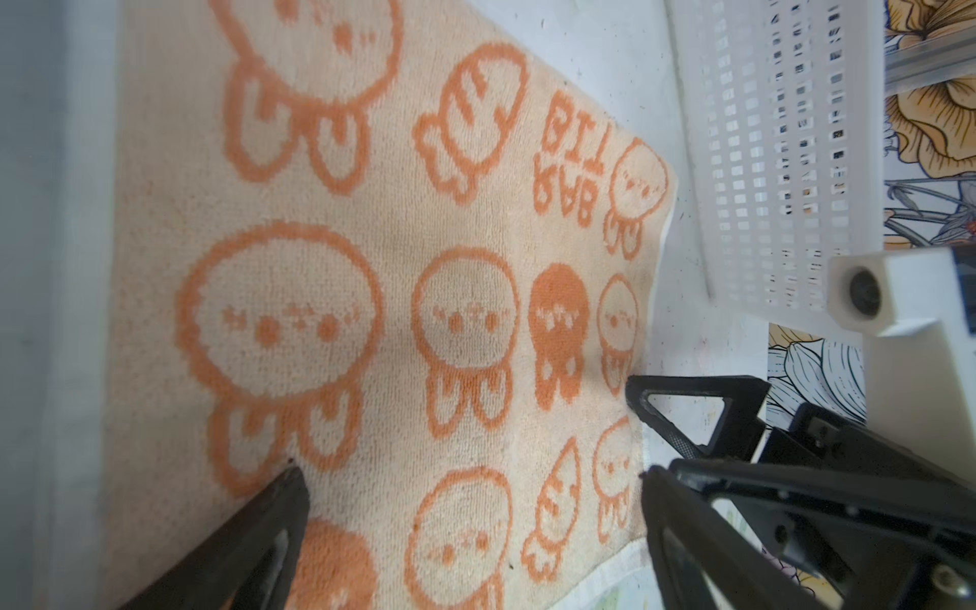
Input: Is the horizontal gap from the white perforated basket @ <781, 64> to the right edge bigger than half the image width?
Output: no
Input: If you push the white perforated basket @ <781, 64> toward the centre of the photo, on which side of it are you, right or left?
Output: right
